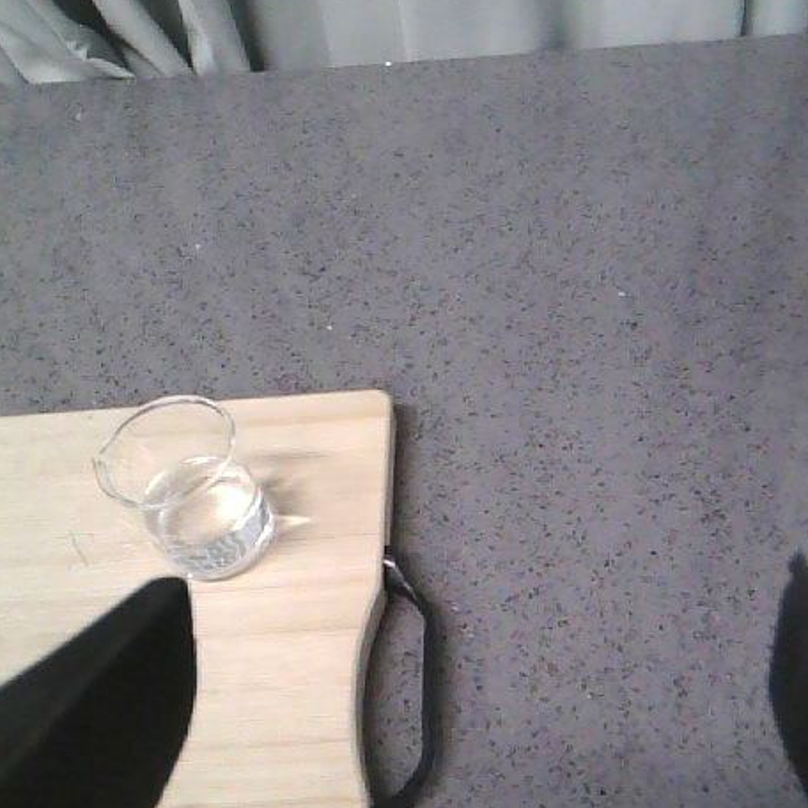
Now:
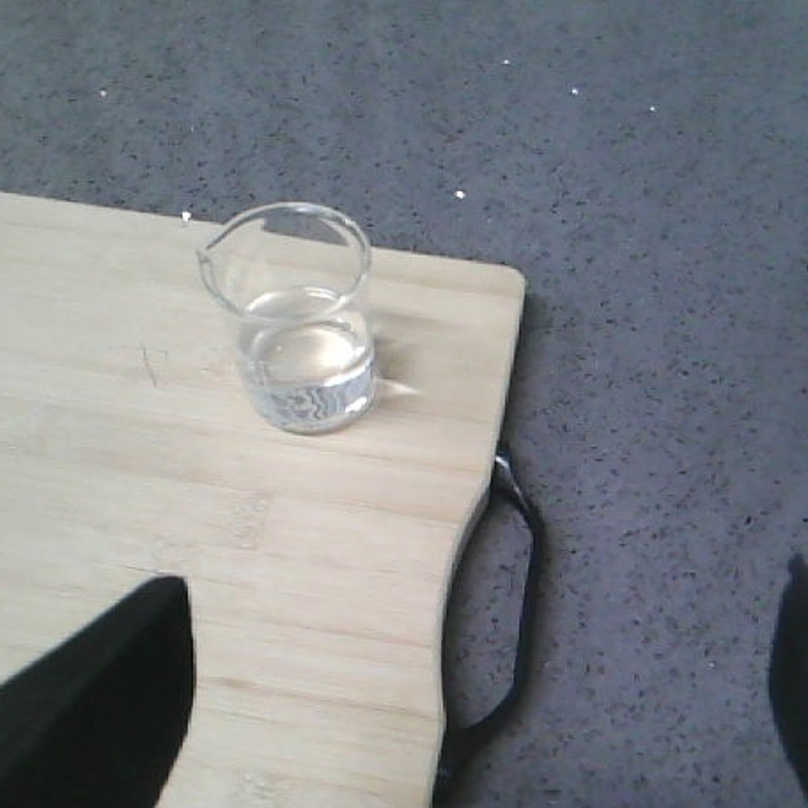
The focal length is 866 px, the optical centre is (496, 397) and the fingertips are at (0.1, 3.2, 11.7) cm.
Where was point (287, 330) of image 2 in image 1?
[181, 503]
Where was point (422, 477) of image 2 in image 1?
[323, 595]
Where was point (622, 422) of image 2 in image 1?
[493, 502]
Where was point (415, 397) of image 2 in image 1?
[308, 525]
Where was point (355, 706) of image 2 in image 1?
[291, 803]
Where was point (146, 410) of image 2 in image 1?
[82, 590]
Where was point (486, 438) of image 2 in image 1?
[373, 547]
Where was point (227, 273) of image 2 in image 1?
[118, 474]
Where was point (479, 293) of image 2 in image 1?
[351, 419]
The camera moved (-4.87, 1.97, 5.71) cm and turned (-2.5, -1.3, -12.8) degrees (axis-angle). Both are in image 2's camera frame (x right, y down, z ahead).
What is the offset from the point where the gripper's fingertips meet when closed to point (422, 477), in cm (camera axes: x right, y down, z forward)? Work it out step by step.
In image 1: (323, 595)
Lens distortion: small
Corrected for the turn = (323, 595) rotated by (2.5, 1.3, 12.8) degrees = (310, 515)
Shift in x = 310 - 422 = -112 px
Pixels from centre = 310 - 496 = -186 px
Depth = (focal length · move right - pixels from centre · move ahead) / shift = (866 · (-4.87) - (-186) · 5.71) / (-112) = (-4217.42 - (-1062.06)) / (-112) = -3155.36 / (-112) = 28.2 cm
Right of the camera = (x - centre x) · depth / focal length = (422 - 496) · 28.2 / 866 = -2.4 cm
Down from the camera = (y - centre y) · depth / focal length = (477 - 397) · 28.2 / 866 = 2.6 cm
Offset = (right, down, depth) - fingertips = (-2.4, 2.6, 28.2) - (0.1, 3.2, 11.7) = (-2.5, -0.6, 16.5) cm
Is that point where the fingertips would close? no
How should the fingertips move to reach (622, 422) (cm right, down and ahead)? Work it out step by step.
In image 1: (493, 502)
Lens distortion: small
Corrected for the turn = (493, 502) rotated by (2.5, 1.3, 12.8) degrees = (494, 463)
Shift in x = 494 - 622 = -128 px
Pixels from centre = 494 - 496 = -2 px
Depth = (focal length · move right - pixels from centre · move ahead) / shift = (866 · (-4.87) - (-2) · 5.71) / (-128) = (-4217.42 - (-11.42)) / (-128) = -4206 / (-128) = 32.9 cm
Right of the camera = (x - centre x) · depth / focal length = (622 - 496) · 32.9 / 866 = 4.8 cm
Down from the camera = (y - centre y) · depth / focal length = (422 - 397) · 32.9 / 866 = 0.9 cm
Offset = (right, down, depth) - fingertips = (4.8, 0.9, 32.9) - (0.1, 3.2, 11.7) = (4.7, -2.3, 21.2) cm
Is that point where the fingertips would close? no
